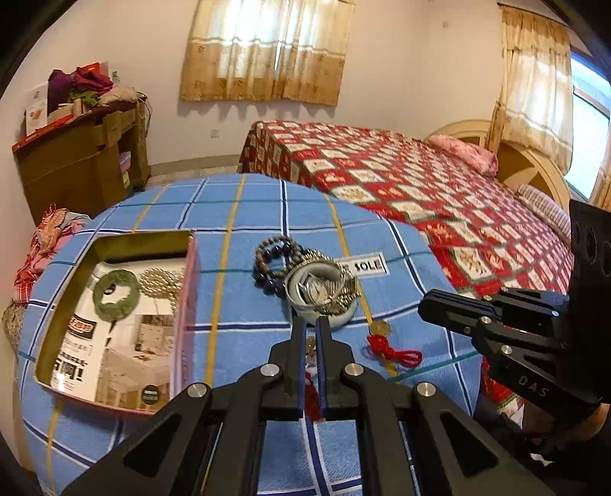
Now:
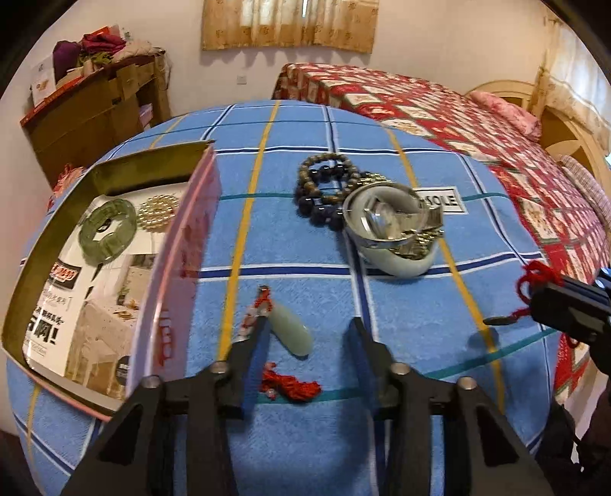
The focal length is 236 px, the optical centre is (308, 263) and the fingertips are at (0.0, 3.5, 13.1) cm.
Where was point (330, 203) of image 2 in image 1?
[278, 277]
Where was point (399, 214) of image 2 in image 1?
[327, 283]
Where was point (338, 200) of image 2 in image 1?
[283, 275]
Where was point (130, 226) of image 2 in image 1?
[136, 293]
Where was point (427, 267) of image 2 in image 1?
[347, 319]
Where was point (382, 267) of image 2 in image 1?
[312, 322]
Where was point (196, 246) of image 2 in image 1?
[191, 310]
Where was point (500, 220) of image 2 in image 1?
[419, 275]
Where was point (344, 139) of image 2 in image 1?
[293, 218]
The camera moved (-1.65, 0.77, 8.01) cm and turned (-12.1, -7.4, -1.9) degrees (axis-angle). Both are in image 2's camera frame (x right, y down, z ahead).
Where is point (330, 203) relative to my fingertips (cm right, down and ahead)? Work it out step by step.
Same point in image 1: (278, 277)
Lens distortion: too large to triangulate
Depth by eye ≈ 17.7 cm
Right of the camera = (x - centre x) * depth / focal length = (330 - 308) * 17.7 / 236 = 1.6 cm
Down from the camera = (y - centre y) * depth / focal length = (203 - 263) * 17.7 / 236 = -4.5 cm
Offset = (right, down, depth) - fingertips = (1.6, -4.5, 17.7) - (0.0, 3.5, 13.1) = (1.6, -8.0, 4.6) cm
Is that point where the fingertips would close? no
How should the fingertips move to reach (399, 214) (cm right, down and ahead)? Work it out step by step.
Same point in image 1: (327, 283)
Lens distortion: too large to triangulate
Depth by eye ≈ 15.6 cm
Right of the camera ≈ 6.4 cm
Down from the camera ≈ -3.4 cm
Offset = (right, down, depth) - fingertips = (6.4, -3.4, 15.6) - (0.0, 3.5, 13.1) = (6.4, -6.9, 2.5) cm
Is that point where the fingertips would close? no
